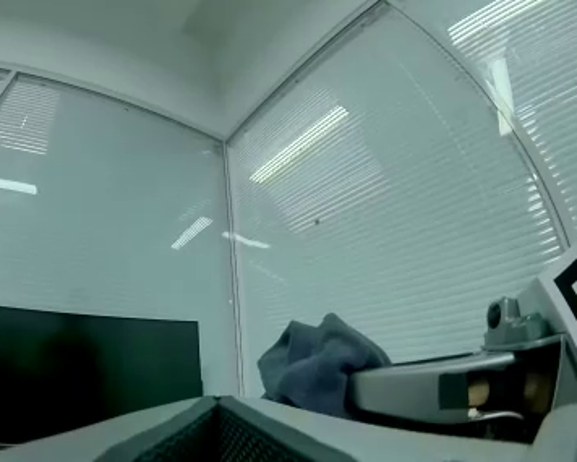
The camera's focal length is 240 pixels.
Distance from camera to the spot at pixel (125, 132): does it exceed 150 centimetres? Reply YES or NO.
NO
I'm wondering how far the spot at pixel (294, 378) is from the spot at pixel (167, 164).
129.7 centimetres
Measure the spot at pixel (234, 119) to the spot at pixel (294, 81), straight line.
48.9 centimetres
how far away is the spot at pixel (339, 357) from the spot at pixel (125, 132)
138.1 centimetres
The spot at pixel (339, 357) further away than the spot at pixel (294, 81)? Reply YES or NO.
NO
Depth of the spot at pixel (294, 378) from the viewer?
13.5 centimetres
